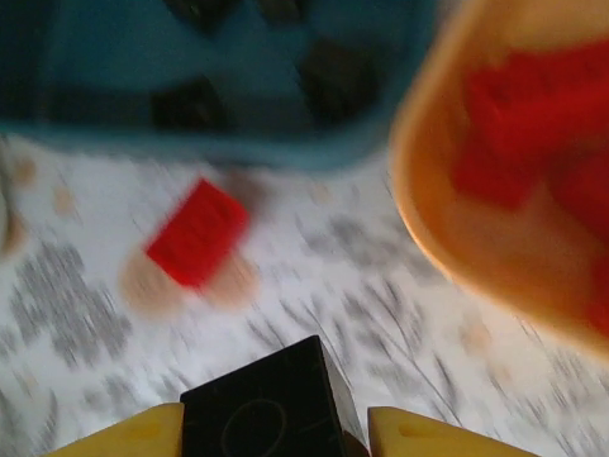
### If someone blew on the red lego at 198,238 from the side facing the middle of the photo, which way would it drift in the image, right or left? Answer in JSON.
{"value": "left"}

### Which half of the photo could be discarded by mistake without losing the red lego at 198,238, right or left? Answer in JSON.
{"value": "right"}

